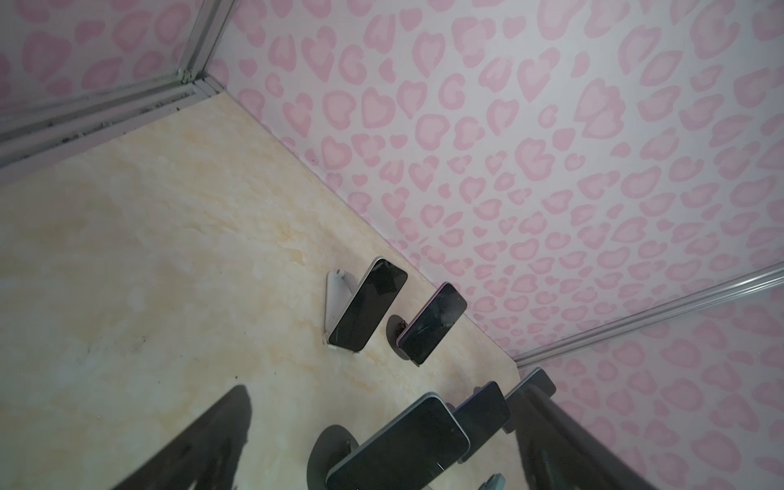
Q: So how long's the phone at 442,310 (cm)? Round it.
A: 14 centimetres
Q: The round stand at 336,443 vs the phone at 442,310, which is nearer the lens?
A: the round stand
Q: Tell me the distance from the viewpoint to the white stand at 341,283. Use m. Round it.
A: 0.50 metres
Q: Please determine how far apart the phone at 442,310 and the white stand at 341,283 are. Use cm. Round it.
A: 19 centimetres
